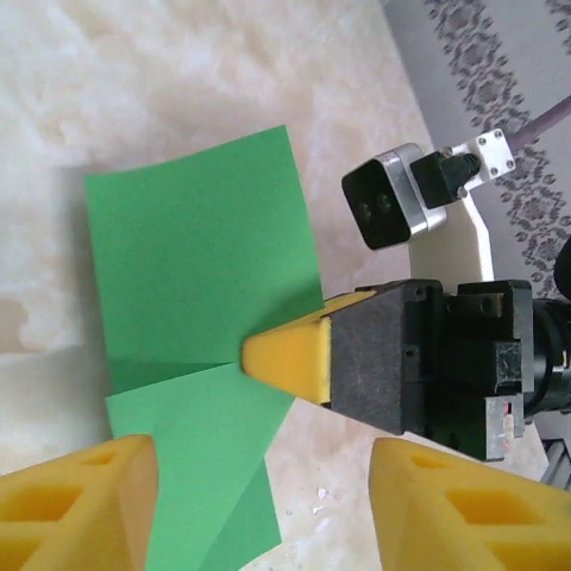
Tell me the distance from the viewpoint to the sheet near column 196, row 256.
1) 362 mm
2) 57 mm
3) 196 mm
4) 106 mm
3) 196 mm
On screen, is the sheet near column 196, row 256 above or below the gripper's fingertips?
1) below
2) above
2) above
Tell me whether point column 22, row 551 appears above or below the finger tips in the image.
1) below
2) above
1) below
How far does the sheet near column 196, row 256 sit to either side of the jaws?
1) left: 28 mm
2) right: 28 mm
1) left: 28 mm
